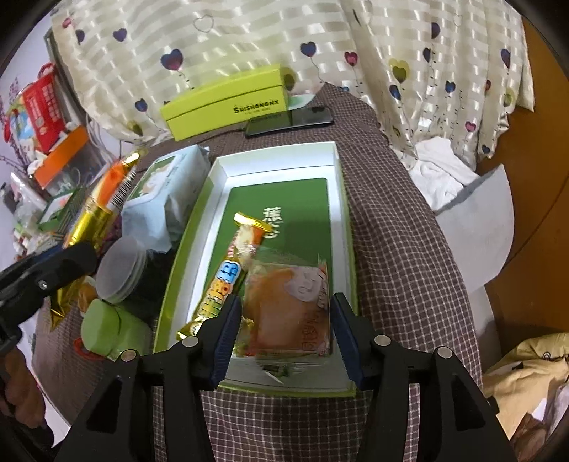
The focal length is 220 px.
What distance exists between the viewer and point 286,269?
0.120 m

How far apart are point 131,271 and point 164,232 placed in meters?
0.061

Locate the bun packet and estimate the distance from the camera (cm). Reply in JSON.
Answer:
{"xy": [288, 309], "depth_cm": 11.1}

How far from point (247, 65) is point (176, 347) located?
60.3cm

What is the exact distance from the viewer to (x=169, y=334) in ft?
0.498

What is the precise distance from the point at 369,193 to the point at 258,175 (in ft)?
0.447

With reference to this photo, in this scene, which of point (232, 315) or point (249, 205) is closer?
point (232, 315)

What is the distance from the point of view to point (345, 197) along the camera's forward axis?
0.179 metres

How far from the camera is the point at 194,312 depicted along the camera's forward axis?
174 mm

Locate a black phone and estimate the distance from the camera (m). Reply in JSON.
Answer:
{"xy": [290, 123], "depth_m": 0.346}

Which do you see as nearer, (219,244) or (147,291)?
(147,291)

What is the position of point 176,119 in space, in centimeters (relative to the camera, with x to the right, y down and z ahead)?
(-23.9, -26.9, 38.8)

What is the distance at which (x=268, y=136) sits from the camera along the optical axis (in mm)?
344

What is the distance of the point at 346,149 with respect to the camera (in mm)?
277

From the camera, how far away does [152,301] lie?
0.568ft

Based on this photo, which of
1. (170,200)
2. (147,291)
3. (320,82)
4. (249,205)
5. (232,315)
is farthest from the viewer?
(320,82)

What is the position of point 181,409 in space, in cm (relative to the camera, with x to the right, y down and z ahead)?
(-2.9, 4.8, 4.4)

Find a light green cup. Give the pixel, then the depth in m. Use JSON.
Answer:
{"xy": [107, 329], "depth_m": 0.124}

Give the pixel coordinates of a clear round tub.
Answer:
(123,272)

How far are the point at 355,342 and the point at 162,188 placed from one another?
228mm

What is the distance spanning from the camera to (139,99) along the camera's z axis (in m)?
0.431
